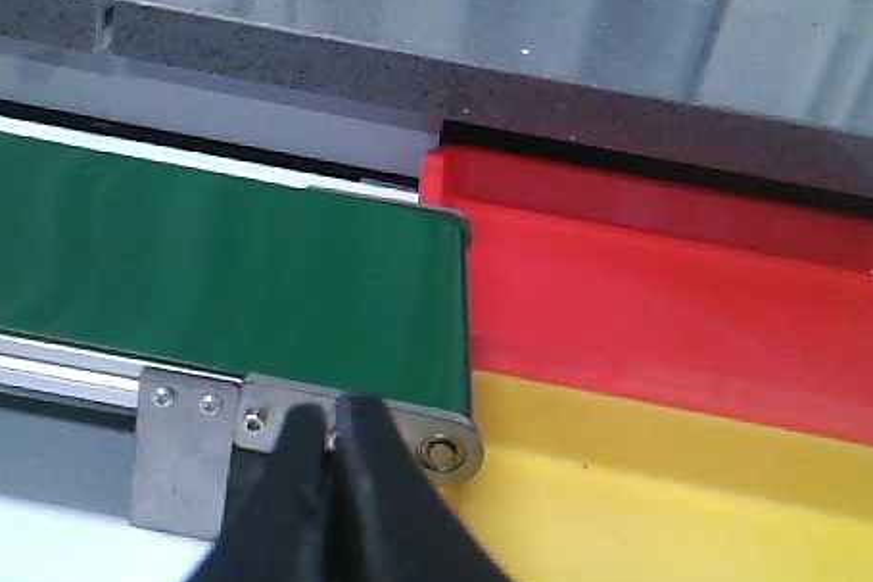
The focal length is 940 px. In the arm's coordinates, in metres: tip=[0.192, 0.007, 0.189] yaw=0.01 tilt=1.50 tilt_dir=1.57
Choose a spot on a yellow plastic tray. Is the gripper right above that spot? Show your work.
Yellow plastic tray: pixel (720, 544)
Spot straight below the gripper: below the image
Gap right in the image ≈ 0.169 m
Gap up in the image ≈ 0.190 m
Image right, in the arm's axes = (cos(yaw), sin(yaw)) = (cos(0.01), sin(0.01)) = (1.000, 0.010)
Image up, in the arm's axes = (-sin(yaw), cos(yaw)) = (-0.010, 1.000)
Move = gap right × image right + gap up × image up = 0.169 × (1.000, 0.010) + 0.190 × (-0.010, 1.000) = (0.167, 0.192) m
New position = tip + move = (0.192, 0.007) + (0.167, 0.192) = (0.359, 0.199) m
Length of the move = √(0.167² + 0.192²) = 0.254 m
Lined up (within 0.02 m)? 0.254 ≥ 0.02, so no
